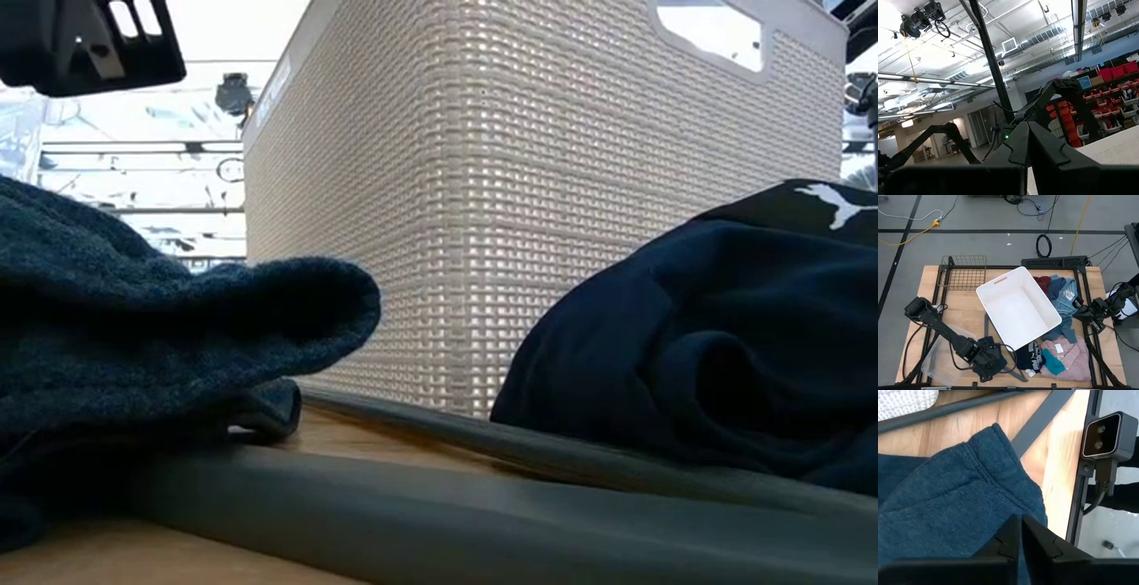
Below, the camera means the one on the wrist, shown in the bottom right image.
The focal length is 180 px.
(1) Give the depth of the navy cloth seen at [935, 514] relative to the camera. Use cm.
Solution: I'd say 15.3 centimeters.
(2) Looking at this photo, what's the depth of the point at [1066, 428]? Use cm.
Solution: 22.8 centimeters or so.
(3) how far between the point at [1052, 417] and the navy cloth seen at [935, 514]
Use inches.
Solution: Close to 6.7 inches.
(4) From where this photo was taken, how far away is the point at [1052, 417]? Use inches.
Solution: 8.3 inches or so.
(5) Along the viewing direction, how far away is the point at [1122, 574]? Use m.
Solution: It's about 0.036 meters away.
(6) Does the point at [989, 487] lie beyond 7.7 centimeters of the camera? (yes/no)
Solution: Yes.
